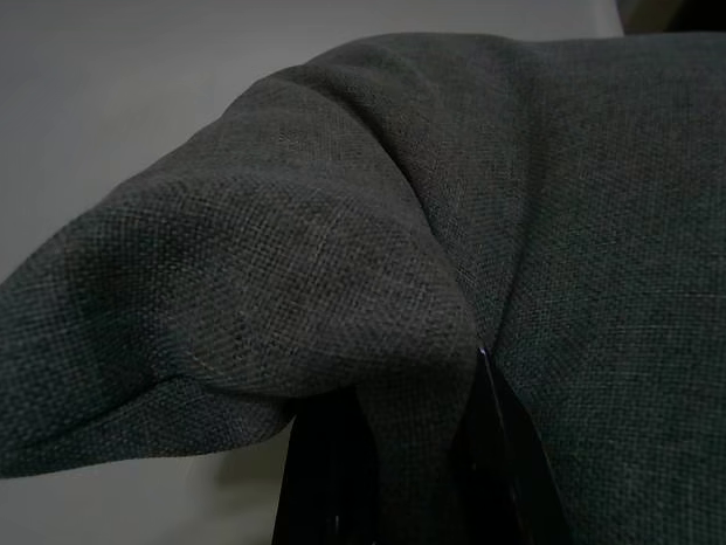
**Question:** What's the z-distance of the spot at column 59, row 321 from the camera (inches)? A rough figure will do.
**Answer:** approx. 2 in

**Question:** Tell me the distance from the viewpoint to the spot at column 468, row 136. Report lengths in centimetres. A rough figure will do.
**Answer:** approx. 11 cm

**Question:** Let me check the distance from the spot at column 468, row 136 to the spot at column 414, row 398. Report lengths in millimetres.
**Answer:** approx. 70 mm

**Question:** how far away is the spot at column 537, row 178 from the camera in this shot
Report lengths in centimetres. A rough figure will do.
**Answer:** approx. 11 cm

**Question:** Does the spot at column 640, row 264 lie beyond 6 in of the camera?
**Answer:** no

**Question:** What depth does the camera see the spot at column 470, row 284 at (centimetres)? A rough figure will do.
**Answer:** approx. 10 cm

